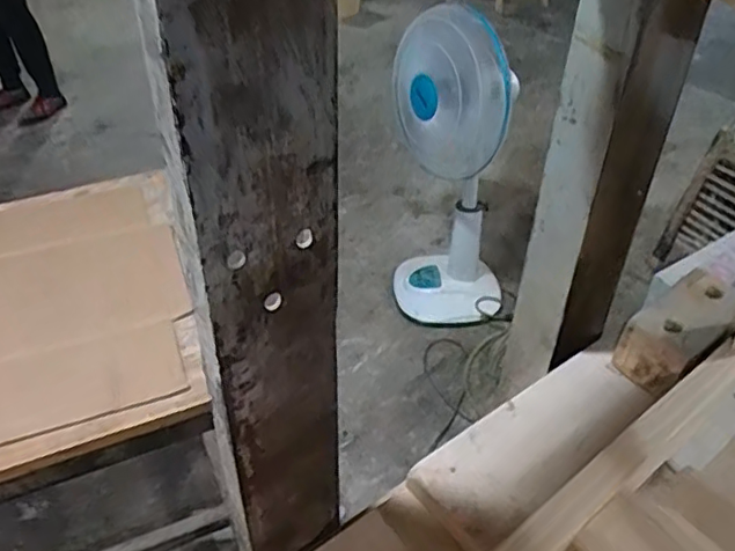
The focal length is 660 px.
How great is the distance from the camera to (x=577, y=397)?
2.359 ft

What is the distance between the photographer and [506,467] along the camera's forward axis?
0.663m

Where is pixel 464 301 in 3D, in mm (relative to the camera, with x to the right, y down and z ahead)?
(315, 85, 2159)

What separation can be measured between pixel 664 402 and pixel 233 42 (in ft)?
1.667

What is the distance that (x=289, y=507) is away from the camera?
0.607m

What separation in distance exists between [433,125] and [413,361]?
70.1 cm

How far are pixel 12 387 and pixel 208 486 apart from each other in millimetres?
796

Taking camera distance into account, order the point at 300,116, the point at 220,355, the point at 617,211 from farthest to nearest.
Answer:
the point at 617,211
the point at 220,355
the point at 300,116

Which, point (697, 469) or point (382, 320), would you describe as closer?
point (697, 469)

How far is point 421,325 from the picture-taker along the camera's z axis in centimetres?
207.1

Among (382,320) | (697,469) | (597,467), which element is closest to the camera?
(597,467)

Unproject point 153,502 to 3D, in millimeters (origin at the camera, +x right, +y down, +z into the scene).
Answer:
(-519, 551, 1605)

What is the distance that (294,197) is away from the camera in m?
0.408

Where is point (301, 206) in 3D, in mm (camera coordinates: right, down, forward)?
(-41, -43, 416)

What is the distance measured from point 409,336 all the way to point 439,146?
2.030 ft

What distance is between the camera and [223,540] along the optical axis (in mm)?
1516

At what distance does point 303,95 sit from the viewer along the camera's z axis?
370 mm

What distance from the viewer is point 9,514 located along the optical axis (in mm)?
1564

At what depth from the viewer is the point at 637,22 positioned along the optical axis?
1.784 feet

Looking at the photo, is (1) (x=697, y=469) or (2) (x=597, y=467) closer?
(2) (x=597, y=467)

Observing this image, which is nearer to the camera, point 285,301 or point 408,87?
point 285,301

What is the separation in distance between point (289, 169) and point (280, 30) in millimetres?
82

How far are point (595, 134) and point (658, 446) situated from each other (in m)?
0.287
